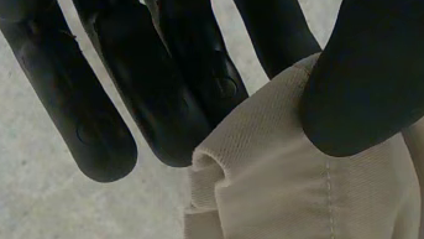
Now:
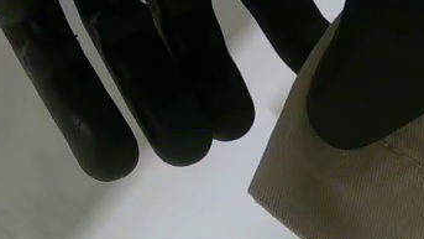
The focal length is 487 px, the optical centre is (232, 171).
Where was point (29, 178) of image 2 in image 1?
out of view
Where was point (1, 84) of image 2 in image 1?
out of view
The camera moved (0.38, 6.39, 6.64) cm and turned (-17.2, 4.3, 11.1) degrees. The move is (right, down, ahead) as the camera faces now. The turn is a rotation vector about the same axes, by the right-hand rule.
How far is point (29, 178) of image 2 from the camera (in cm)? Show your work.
Same point in image 1: out of view, so can't triangulate
Estimated depth: about 61.6 cm
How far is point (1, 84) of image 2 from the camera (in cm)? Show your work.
Same point in image 1: out of view, so can't triangulate
Estimated depth: about 58.3 cm
